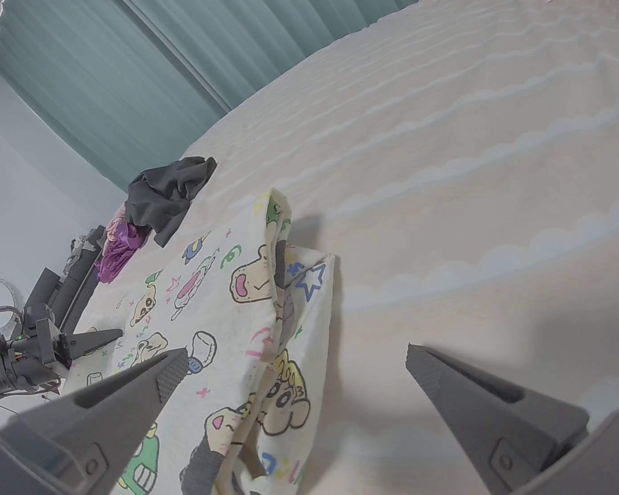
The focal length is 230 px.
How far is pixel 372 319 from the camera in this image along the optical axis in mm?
121

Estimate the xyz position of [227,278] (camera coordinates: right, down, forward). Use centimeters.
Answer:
(-5.0, 2.0, 13.6)

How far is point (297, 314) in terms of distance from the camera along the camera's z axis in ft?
0.41

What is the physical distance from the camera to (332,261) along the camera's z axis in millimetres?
141

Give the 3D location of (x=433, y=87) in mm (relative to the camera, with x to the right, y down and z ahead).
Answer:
(143, -176, 210)

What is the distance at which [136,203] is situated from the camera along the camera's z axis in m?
0.38

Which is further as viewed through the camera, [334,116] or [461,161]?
[334,116]

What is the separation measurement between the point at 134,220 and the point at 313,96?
455 millimetres

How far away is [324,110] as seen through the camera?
1.095 feet

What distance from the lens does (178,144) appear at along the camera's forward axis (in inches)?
62.88

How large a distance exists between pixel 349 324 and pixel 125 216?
70.1cm

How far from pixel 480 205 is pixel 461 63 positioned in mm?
235

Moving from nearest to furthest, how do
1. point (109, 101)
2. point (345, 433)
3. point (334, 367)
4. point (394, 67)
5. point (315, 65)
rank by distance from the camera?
1. point (345, 433)
2. point (334, 367)
3. point (394, 67)
4. point (315, 65)
5. point (109, 101)

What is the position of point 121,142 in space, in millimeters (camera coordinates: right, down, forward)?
(-1645, -919, 1543)

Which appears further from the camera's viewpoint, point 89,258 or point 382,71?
point 89,258

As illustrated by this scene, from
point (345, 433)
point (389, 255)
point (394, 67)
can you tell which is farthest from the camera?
point (394, 67)

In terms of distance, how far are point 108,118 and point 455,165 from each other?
2354mm

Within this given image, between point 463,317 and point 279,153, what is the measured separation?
0.31m

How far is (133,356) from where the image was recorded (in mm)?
171

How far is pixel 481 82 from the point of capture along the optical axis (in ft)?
0.56

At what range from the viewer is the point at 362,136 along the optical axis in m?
0.23

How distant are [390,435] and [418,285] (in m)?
0.07

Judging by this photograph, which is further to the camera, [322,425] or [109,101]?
[109,101]
